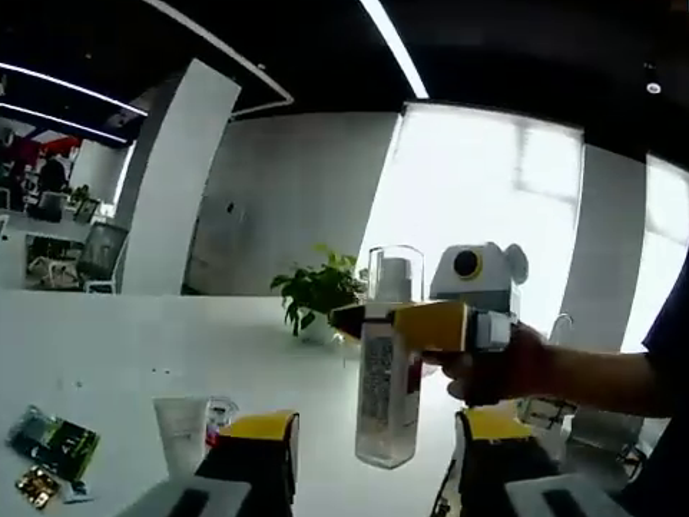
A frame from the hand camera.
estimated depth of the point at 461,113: 244.0 centimeters
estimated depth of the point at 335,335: 112.0 centimeters
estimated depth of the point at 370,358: 14.7 centimeters
